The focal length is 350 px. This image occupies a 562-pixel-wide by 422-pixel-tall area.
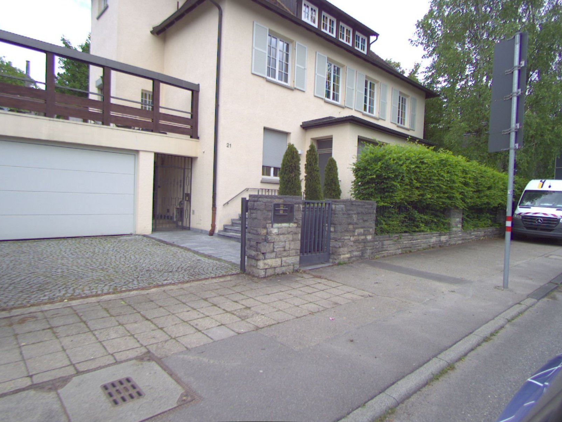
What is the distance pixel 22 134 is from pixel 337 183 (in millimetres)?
8908

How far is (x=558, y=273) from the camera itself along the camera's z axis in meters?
8.16

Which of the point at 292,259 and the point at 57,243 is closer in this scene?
the point at 292,259

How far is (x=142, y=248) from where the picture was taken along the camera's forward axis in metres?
8.12

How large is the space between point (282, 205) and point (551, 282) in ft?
18.4

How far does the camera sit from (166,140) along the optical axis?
1103 cm

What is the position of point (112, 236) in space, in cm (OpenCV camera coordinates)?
(-506, 73, 1016)

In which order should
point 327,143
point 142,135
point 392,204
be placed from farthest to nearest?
1. point 327,143
2. point 142,135
3. point 392,204

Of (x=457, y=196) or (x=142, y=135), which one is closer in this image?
(x=142, y=135)

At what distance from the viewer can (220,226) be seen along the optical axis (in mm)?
11029

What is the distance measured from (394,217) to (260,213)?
4.93 meters

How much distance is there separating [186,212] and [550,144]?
60.0 ft

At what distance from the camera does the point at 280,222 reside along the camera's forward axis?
6.41 m

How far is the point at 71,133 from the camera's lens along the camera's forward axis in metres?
9.09

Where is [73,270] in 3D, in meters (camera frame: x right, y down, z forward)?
(-3.70, 1.02, 6.02)

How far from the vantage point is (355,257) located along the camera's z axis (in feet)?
26.9

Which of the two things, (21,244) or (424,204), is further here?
(424,204)

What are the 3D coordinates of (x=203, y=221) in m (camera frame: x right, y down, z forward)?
(-2.61, 0.32, 11.65)

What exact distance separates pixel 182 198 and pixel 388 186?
703 centimetres

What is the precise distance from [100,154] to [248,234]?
243 inches

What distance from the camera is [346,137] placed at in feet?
40.7

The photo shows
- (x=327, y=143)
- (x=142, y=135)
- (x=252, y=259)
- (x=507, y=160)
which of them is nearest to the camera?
(x=252, y=259)

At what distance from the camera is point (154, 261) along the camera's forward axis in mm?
7018
